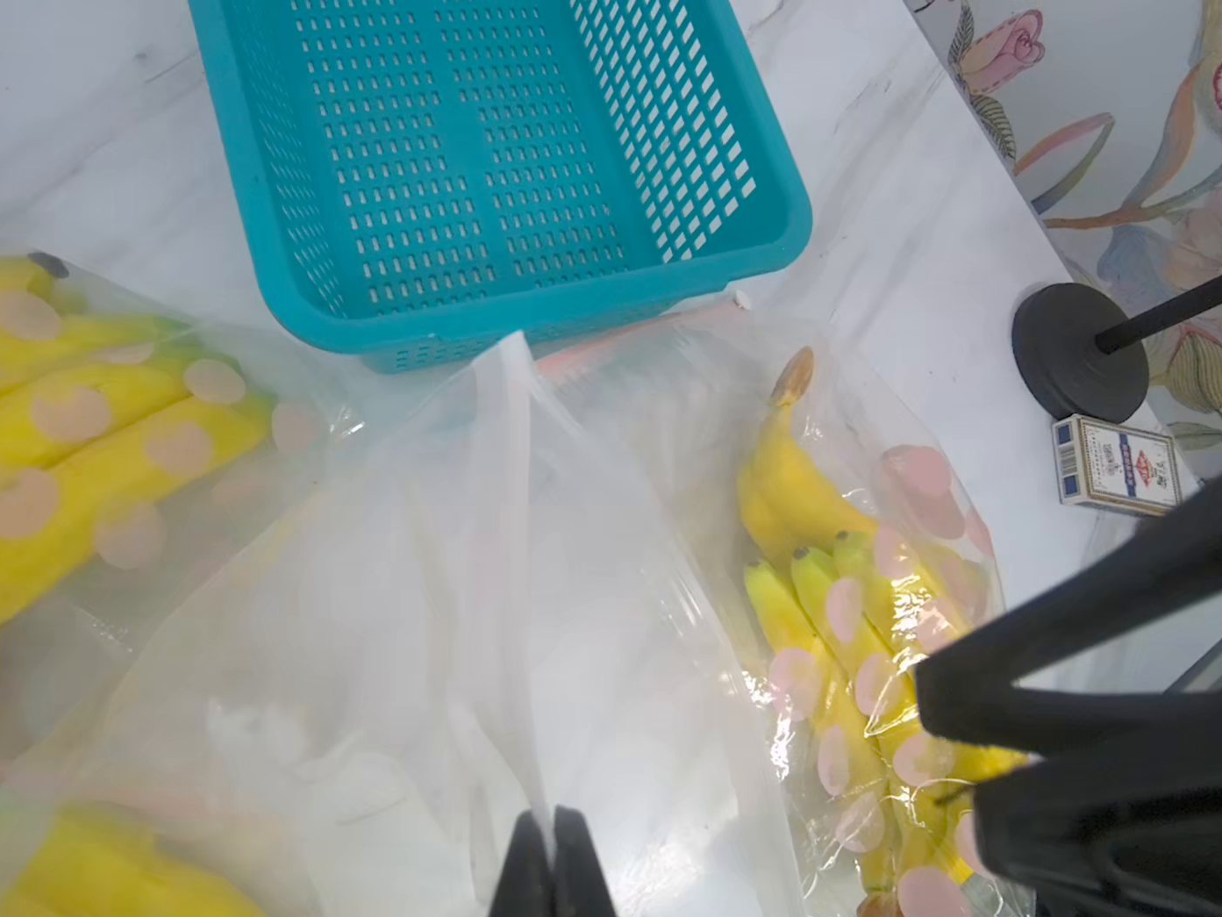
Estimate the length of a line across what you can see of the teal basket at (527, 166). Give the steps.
Actual size ≈ 26.3 cm
Opposite edges: (234, 185), (802, 185)
Apparent size = 802 - 234 = 568 px
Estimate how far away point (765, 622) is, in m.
0.296
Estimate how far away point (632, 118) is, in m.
0.382
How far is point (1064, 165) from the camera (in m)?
0.529
